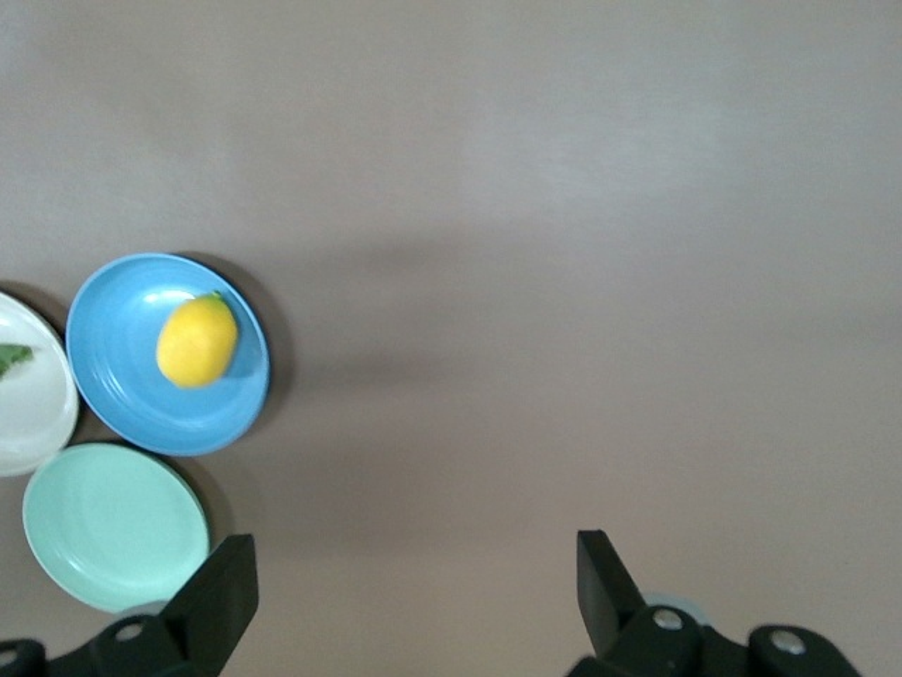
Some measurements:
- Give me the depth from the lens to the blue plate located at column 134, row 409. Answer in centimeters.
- 55.4 centimeters
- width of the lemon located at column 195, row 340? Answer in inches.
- 3.0 inches
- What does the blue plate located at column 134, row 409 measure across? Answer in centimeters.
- 20.6 centimeters
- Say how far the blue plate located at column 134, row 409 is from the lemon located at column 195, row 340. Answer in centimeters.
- 14.9 centimeters
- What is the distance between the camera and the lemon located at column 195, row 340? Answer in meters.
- 0.472 meters
